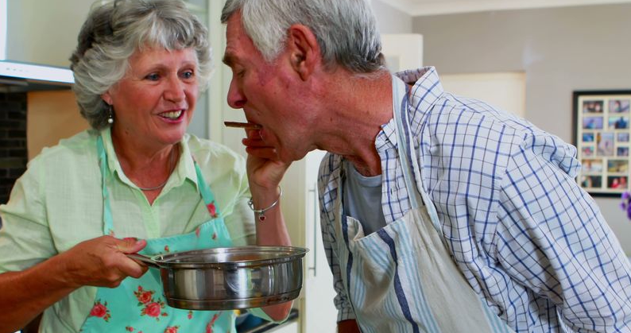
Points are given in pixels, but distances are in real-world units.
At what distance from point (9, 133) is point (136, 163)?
3.47 feet

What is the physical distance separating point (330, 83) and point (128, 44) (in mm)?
626

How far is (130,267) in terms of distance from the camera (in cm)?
120

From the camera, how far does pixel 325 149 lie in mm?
1124

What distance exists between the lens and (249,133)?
148cm

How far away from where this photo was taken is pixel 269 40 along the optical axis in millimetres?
1045

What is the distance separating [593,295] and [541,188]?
0.53 feet

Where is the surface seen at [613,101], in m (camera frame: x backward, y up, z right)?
(-6.00, 0.55, 2.53)

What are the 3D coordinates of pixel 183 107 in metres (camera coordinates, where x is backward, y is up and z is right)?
(-1.54, 0.13, -0.29)

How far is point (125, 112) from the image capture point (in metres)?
1.55

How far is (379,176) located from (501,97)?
5.60m

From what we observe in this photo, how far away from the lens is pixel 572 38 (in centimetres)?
613

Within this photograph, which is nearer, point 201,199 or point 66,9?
point 201,199

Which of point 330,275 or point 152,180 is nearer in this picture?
point 152,180

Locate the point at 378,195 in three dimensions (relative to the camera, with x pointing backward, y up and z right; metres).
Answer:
(-1.18, -0.05, 0.11)

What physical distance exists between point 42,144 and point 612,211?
506cm

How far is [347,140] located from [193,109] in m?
0.61

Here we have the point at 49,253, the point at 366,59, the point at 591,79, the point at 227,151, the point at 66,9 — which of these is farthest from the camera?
the point at 591,79

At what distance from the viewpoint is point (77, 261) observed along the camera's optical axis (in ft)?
4.06

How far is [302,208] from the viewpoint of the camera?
9.15 feet

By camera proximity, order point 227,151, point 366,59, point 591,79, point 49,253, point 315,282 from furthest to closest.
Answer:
point 591,79
point 315,282
point 227,151
point 49,253
point 366,59

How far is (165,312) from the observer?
151 cm

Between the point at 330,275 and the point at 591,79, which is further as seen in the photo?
the point at 591,79
